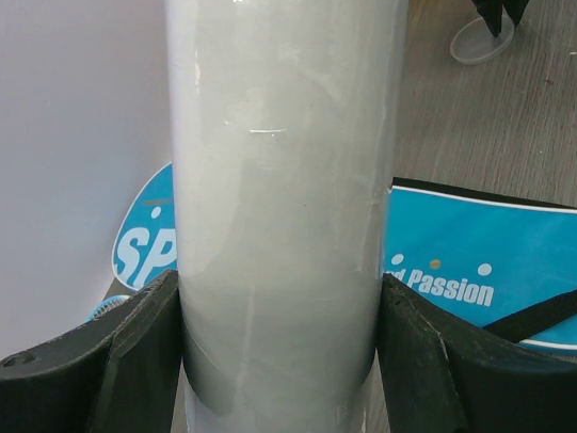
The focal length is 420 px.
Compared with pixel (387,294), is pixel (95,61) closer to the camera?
no
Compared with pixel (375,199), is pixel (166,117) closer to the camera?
no
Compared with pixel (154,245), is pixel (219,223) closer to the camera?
yes
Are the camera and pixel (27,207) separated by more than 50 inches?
no
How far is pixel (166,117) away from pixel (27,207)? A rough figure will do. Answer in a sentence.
That's roughly 11 inches.
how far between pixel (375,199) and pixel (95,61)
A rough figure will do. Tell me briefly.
Close to 28 inches.
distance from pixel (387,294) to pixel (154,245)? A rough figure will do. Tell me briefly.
About 22 inches.
